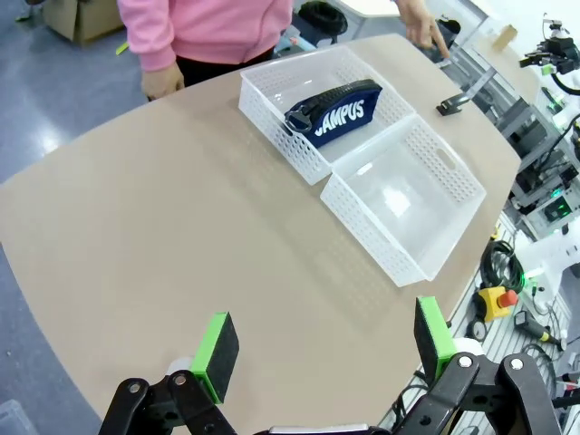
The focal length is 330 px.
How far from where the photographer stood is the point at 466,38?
286.2 centimetres

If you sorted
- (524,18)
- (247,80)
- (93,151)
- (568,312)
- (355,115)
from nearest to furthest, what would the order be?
(93,151) → (247,80) → (355,115) → (568,312) → (524,18)

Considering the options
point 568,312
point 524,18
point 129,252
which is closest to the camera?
point 129,252

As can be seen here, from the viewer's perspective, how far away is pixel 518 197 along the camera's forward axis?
213.2cm

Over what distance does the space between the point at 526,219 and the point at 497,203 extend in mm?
1979

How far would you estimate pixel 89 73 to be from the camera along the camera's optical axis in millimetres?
1566

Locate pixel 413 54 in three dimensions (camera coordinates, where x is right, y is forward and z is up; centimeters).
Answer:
(39.5, 91.4, 54.1)

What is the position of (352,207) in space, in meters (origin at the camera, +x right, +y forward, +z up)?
(0.088, 0.465, 0.023)

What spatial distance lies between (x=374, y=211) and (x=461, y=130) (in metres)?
0.475

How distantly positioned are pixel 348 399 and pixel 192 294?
0.806ft

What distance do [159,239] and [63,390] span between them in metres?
1.057

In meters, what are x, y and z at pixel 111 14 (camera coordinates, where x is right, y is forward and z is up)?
(-1.163, 1.593, 1.351)

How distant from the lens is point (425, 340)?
113mm

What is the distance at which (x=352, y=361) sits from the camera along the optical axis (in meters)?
0.416

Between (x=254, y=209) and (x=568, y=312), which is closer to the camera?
(x=254, y=209)

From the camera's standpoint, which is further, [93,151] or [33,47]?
[33,47]

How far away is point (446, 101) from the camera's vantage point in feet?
2.522

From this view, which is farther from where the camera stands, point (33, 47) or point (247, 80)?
point (33, 47)

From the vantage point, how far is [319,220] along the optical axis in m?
0.499

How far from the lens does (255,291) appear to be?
0.418 m

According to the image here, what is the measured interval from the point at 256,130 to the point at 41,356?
1.201m

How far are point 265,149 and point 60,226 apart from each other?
335mm

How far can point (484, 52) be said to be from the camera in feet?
5.768
